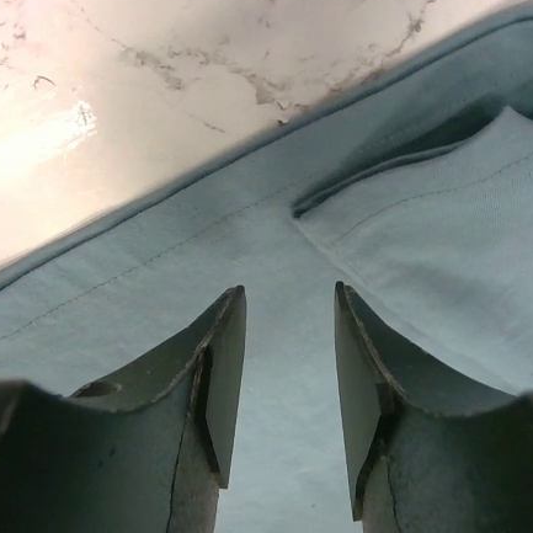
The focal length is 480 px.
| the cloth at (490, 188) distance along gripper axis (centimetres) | 2.6 |
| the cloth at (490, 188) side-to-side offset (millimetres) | 63 right |
